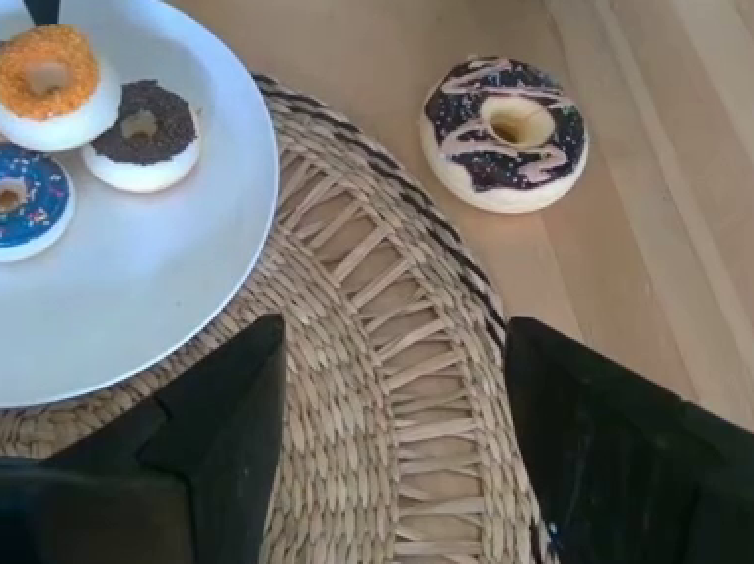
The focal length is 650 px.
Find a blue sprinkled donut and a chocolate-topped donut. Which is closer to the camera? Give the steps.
Blue sprinkled donut: pixel (6, 192), depth ≈ 24.5 cm
Chocolate-topped donut: pixel (502, 123), depth ≈ 30.9 cm
Depths: 24.5 < 30.9
Closer: blue sprinkled donut
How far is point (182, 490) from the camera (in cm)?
5.8
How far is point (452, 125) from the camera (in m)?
0.298
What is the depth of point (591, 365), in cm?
8.7
